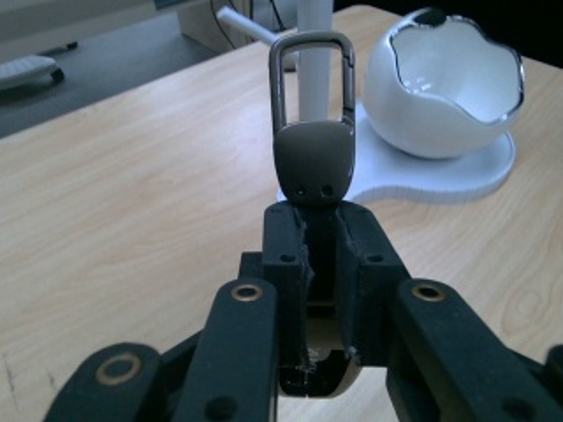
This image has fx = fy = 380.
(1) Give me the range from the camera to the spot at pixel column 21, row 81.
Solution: 1633 millimeters, roughly.
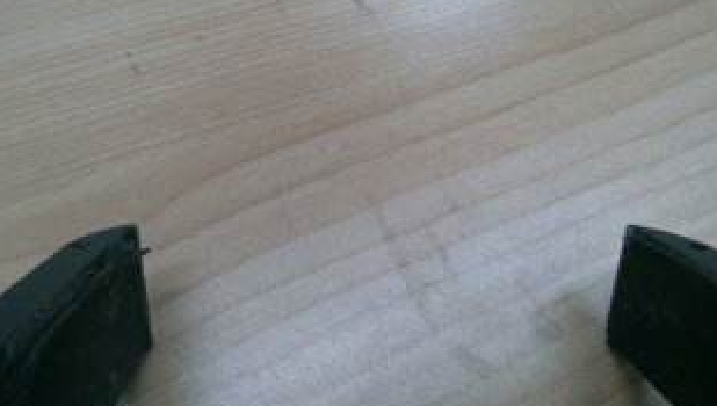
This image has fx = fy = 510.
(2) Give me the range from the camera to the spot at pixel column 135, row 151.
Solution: 117 millimeters, roughly.
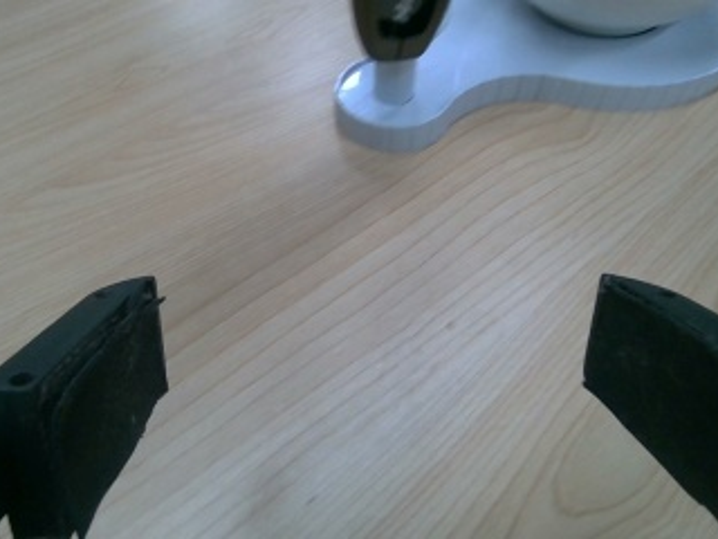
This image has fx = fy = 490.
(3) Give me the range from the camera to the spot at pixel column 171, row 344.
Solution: 182 millimeters, roughly.
